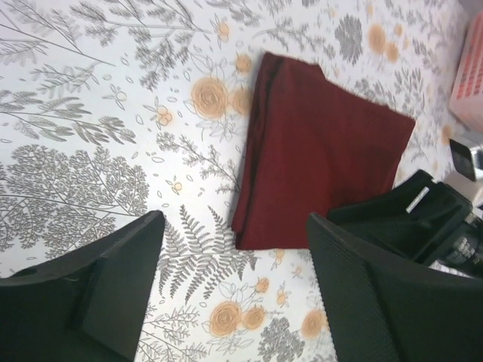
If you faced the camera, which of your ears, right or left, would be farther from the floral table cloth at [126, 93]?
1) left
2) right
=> 1)
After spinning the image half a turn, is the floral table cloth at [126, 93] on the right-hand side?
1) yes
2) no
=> 1)
